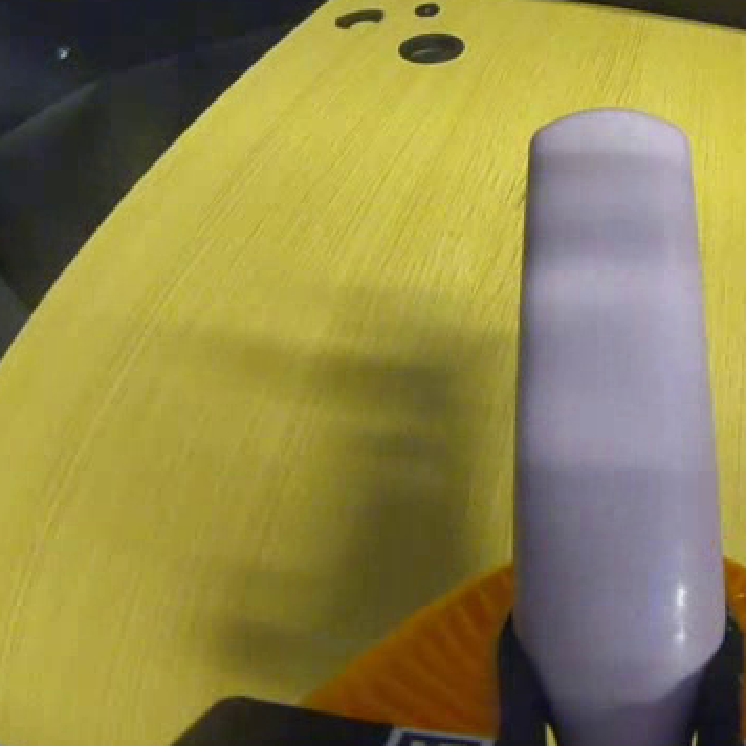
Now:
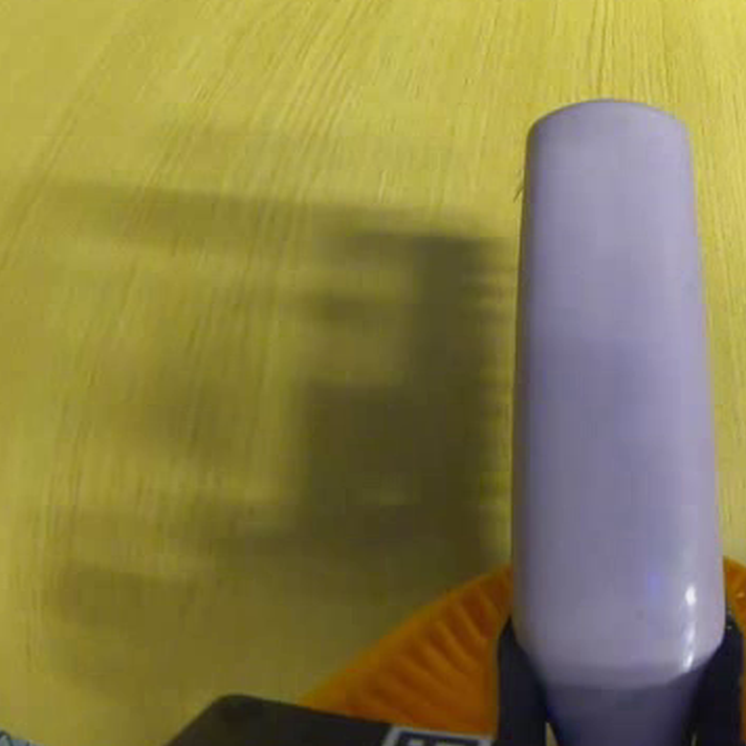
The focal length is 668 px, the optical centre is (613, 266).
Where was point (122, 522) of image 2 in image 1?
hidden
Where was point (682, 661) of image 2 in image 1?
on the gripper
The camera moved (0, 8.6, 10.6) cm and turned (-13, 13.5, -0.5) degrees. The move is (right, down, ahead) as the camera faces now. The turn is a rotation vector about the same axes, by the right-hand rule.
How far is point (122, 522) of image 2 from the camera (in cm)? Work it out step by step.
In image 1: hidden, so can't triangulate
Depth ~ 16.3 cm
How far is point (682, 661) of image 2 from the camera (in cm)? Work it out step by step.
In image 1: it moves with the camera, so can't triangulate
Depth ~ 9.2 cm
